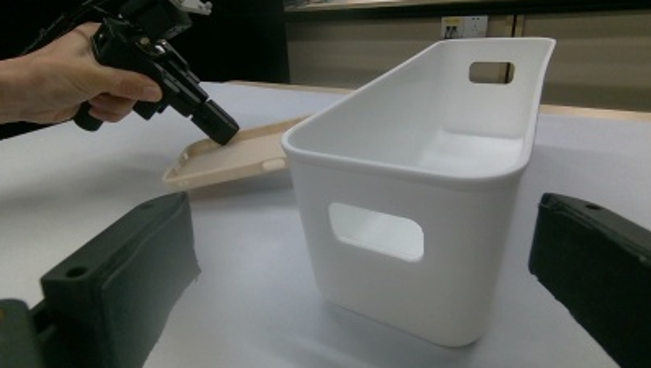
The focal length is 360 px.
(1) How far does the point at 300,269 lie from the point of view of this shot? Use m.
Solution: about 0.221 m
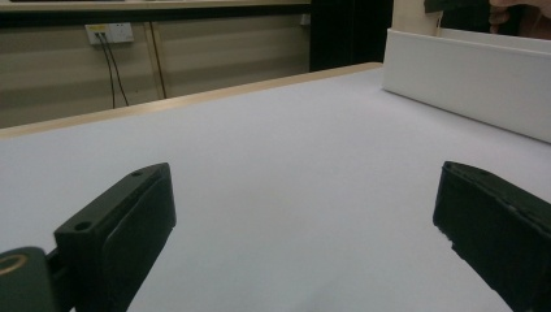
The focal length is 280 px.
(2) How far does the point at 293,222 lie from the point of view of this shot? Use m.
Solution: about 0.218 m
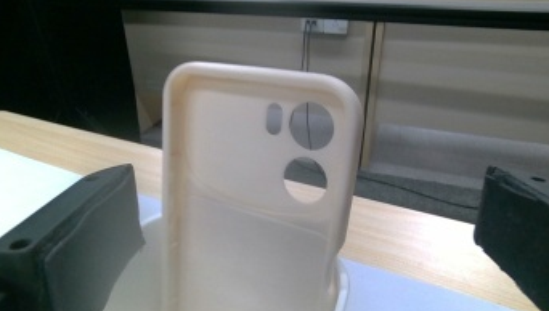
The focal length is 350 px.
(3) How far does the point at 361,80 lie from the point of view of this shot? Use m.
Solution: about 1.308 m
